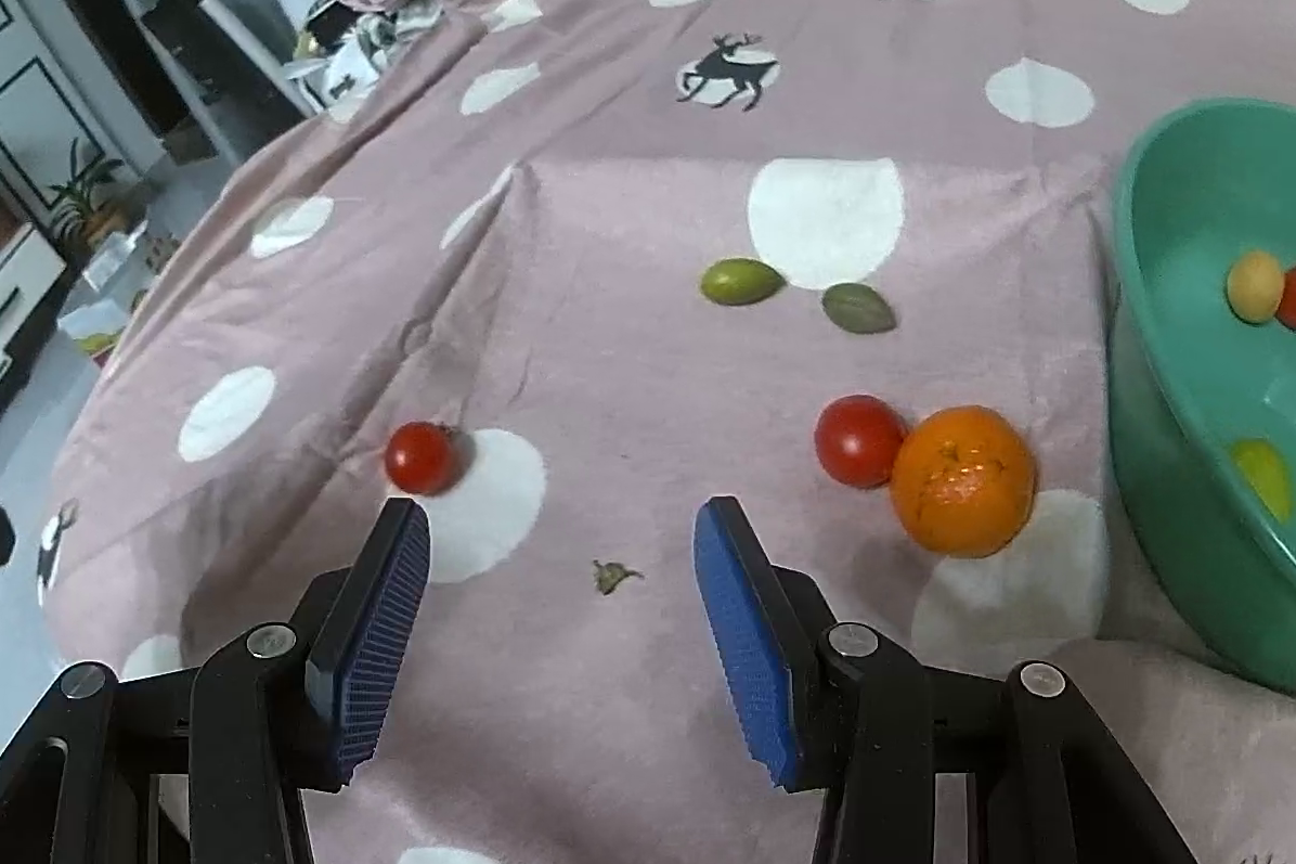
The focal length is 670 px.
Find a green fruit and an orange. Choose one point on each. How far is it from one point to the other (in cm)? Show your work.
Green fruit: at (729, 281), depth: about 26.9 cm
Orange: at (963, 477), depth: about 15.4 cm
Offset across the image: about 7.3 cm
Depth offset = 26.9 - 15.4 = 11.5 cm
Total distance = sqrt(offset across the image^2 + depth offset^2) = sqrt(7.3^2 + 11.5^2) = 13.6 cm
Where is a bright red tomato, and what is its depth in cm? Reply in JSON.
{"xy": [862, 438], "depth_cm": 18.8}
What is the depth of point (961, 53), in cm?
33.7
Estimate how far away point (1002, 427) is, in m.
0.16
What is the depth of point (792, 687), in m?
0.07
